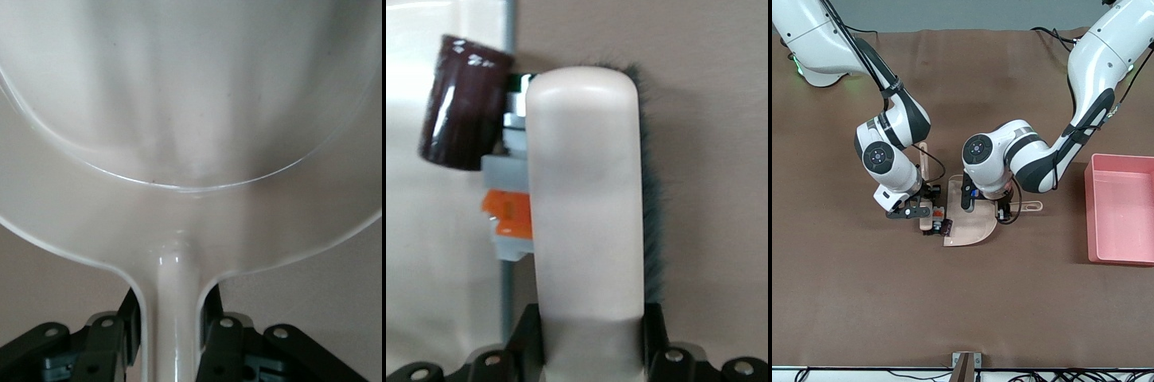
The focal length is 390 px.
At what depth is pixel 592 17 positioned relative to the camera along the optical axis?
166 mm

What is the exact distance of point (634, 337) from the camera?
5.71 inches

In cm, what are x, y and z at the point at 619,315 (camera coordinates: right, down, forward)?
(1.6, 4.4, 14.1)

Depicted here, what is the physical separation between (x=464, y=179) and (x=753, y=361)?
145mm

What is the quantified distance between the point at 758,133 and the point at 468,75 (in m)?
0.12

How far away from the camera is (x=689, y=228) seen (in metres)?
0.17

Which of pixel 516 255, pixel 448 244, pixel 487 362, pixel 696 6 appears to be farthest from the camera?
pixel 448 244

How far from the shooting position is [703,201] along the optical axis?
169 millimetres

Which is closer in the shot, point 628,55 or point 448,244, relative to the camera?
point 628,55

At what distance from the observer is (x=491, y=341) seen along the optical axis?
211 mm

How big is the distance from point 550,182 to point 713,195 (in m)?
0.08

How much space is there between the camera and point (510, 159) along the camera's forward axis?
16.2cm

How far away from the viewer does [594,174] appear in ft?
0.43

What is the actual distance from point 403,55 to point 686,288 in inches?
6.70

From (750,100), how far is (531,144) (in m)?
0.09

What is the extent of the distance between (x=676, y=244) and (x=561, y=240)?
65 mm

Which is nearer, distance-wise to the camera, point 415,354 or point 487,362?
point 487,362

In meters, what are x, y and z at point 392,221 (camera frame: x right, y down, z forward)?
(-0.093, 0.016, 0.209)

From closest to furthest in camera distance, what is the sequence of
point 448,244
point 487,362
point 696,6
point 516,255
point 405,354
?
point 487,362
point 696,6
point 516,255
point 448,244
point 405,354

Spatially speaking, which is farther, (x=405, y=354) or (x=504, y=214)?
(x=405, y=354)

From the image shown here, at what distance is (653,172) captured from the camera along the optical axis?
17.3 cm

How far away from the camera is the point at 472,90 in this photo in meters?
0.16

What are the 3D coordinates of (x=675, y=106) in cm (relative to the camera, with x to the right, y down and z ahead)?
(4.2, -3.6, 16.4)
